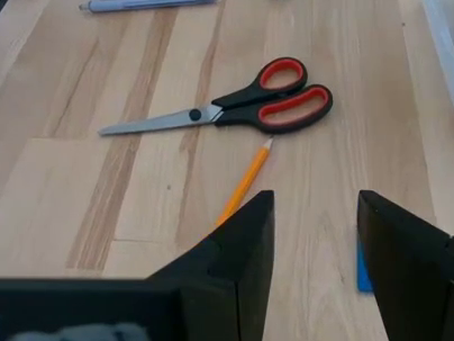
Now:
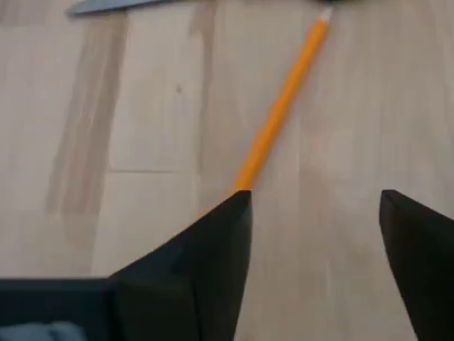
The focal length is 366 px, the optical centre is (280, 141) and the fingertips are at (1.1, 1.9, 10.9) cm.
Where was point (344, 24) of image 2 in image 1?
[279, 150]
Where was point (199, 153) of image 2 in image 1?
[177, 230]
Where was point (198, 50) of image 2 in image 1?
[184, 162]
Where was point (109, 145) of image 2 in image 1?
[117, 223]
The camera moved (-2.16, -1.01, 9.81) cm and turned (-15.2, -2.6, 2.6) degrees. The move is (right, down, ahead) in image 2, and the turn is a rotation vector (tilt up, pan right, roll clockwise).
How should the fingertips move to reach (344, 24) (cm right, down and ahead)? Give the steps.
Same point in image 1: (279, 150)
Lens distortion: small
Corrected for the turn = (279, 150) rotated by (15.2, 2.6, -2.6) degrees = (294, 51)
Parallax in x = 294 − 344 = -50 px
Pixels from centre = 294 − 280 = 14 px
Depth = (focal length × move right − pixels from centre × move ahead) ÷ parallax = (366 × (-2.16) − 14 × 9.81) ÷ (-50) = (-790.56 − 137.34) ÷ (-50) = -927.9 ÷ (-50) = 18.6 cm
Right of the camera = (x − centre x) × depth ÷ focal length = (344 − 280) × 18.6 ÷ 366 = 3.3 cm
Down from the camera = (y − centre y) × depth ÷ focal length = (24 − 141) × 18.6 ÷ 366 = -5.9 cm
Offset = (right, down, depth) − fingertips = (3.3, -5.9, 18.6) − (1.1, 1.9, 10.9) = (2.2, -7.8, 7.7) cm
Would the fingertips close on that exact spot? no
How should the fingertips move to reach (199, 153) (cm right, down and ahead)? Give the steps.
Same point in image 1: (177, 230)
Lens distortion: small
Corrected for the turn = (177, 230) rotated by (15.2, 2.6, -2.6) degrees = (199, 135)
Parallax in y = 135 − 153 = -18 px
Pixels from centre = 135 − 141 = -6 px
Depth = (focal length × move down − pixels from centre × move ahead) ÷ parallax = (366 × (-1.01) − (-6) × 9.81) ÷ (-18) = (-369.66 − (-58.86)) ÷ (-18) = -310.8 ÷ (-18) = 17.3 cm
Right of the camera = (x − centre x) × depth ÷ focal length = (199 − 280) × 17.3 ÷ 366 = -3.8 cm
Down from the camera = (y − centre y) × depth ÷ focal length = (153 − 141) × 17.3 ÷ 366 = 0.6 cm
Offset = (right, down, depth) − fingertips = (-3.8, 0.6, 17.3) − (1.1, 1.9, 10.9) = (-4.9, -1.3, 6.4) cm
Would the fingertips close on that exact spot? no
